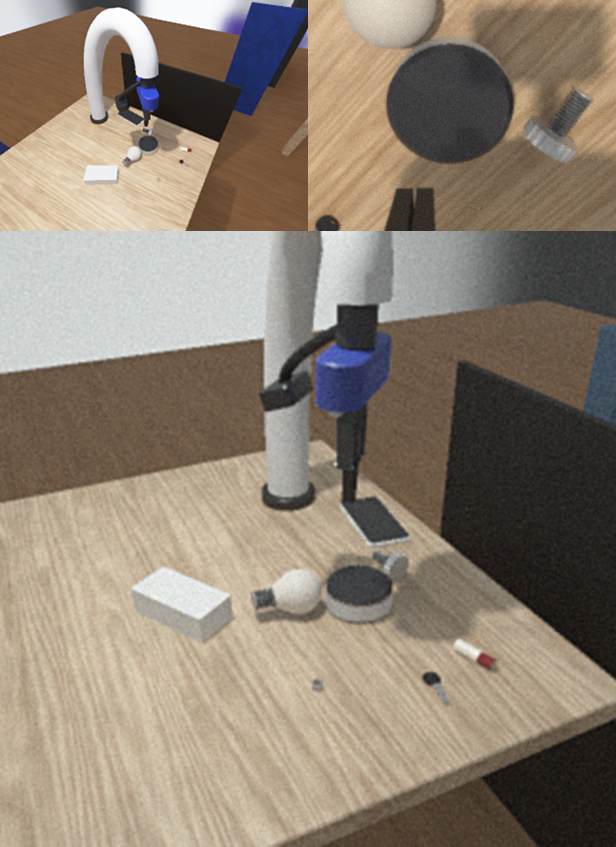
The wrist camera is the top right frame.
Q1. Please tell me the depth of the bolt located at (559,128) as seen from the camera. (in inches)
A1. 10.2 in

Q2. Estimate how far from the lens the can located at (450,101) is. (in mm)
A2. 238 mm

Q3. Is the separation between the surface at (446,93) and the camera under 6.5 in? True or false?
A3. false

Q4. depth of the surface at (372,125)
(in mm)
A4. 281 mm

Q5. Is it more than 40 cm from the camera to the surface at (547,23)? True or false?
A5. false

